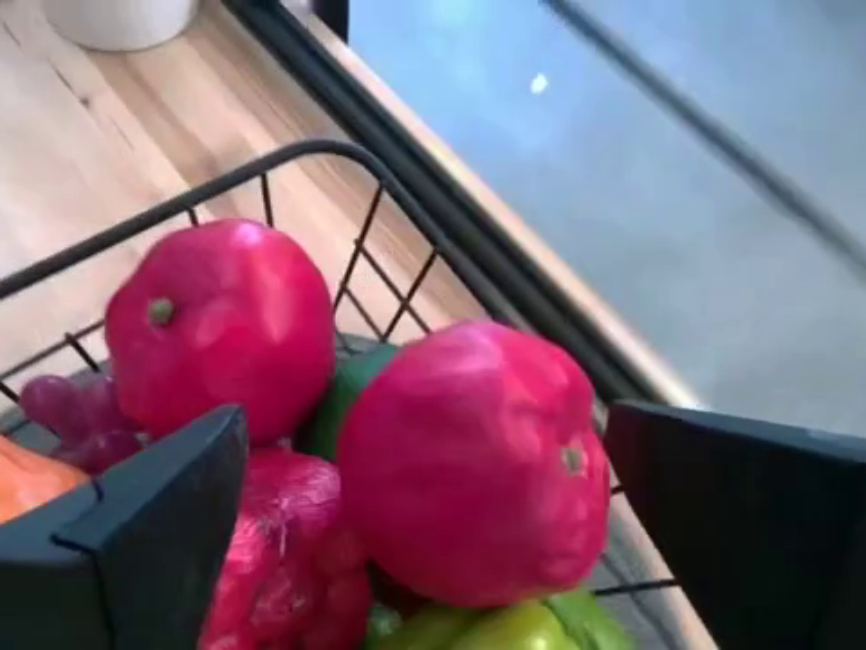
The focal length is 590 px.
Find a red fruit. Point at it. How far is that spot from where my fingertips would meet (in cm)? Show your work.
Where the fingertips would meet: pixel (428, 426), depth ≈ 10.9 cm
Red fruit: pixel (469, 457), depth ≈ 12.5 cm
Forward = object depth - fingertip depth = 12.5 - 10.9 = 1.6 cm
Right of the fingertips ≈ 1.0 cm
Down from the fingertips ≈ 0.9 cm
Straight-line distance = sqrt(forward^2 + right^2 + down^2) = sqrt(1.6^2 + 1.0^2 + 0.9^2) = 2.1 cm
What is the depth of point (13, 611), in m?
0.05
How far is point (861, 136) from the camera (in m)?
1.68
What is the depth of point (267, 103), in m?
0.36
